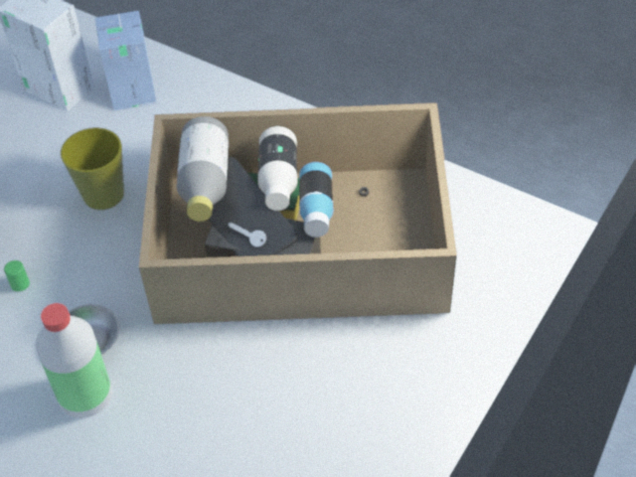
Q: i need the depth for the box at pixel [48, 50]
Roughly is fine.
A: 1.5 m
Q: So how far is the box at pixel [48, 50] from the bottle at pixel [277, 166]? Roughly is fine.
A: 0.4 m
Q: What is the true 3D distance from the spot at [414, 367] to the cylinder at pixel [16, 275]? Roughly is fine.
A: 0.5 m
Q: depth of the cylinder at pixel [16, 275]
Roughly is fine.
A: 1.4 m
